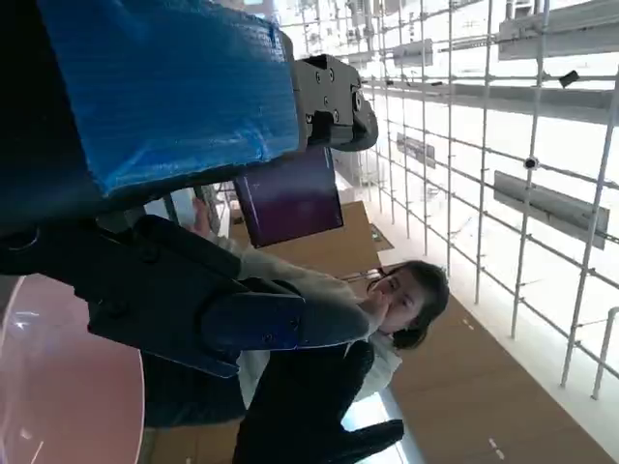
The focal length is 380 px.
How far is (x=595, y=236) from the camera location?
8.243 feet

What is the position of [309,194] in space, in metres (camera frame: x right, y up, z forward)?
(0.003, 0.140, 1.343)

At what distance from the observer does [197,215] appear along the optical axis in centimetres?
113.8

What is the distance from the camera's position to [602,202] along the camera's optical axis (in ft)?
7.924

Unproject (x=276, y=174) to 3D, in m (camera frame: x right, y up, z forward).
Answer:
(-0.109, 0.204, 1.290)

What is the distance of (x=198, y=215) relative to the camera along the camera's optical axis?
114.0 cm

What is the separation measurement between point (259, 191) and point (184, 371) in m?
0.635

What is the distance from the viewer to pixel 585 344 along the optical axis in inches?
108.47

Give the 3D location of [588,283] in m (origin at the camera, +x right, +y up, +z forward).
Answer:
(1.971, -0.347, 2.641)

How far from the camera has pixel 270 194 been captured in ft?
4.335

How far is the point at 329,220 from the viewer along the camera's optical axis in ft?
4.604

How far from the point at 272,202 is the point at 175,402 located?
0.700 metres

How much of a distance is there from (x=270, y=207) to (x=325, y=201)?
19.8 centimetres

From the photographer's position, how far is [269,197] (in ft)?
4.351

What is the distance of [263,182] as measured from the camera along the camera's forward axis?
1.297 meters
